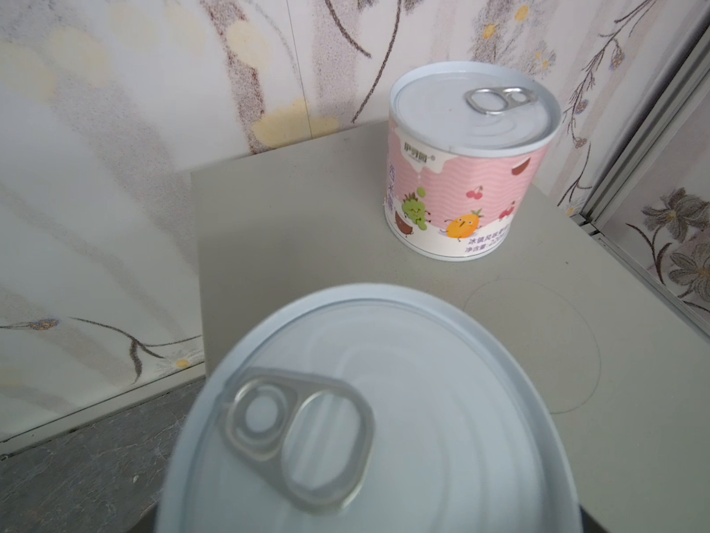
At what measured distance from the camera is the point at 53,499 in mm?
415

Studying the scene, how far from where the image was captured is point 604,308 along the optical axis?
0.136m

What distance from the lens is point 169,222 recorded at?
0.339 m

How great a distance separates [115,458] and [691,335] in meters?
0.617

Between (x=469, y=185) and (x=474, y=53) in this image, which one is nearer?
(x=469, y=185)

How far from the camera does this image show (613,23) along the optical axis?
36.3cm

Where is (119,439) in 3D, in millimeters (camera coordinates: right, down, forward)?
(-339, 234, 450)

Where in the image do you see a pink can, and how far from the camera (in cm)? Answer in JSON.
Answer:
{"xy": [465, 185], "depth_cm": 12.2}

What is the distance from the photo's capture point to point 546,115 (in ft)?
0.410

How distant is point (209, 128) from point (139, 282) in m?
0.211

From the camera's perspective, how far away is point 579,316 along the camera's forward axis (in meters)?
0.135

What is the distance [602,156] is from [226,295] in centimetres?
72.8

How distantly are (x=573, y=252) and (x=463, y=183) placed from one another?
0.085 metres

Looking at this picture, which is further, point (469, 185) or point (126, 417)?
point (126, 417)

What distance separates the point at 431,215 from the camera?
0.142 metres

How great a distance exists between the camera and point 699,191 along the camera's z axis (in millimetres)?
481

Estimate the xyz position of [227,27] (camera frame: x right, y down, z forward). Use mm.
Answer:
(-101, -179, 241)

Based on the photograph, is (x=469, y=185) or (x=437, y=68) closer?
(x=469, y=185)
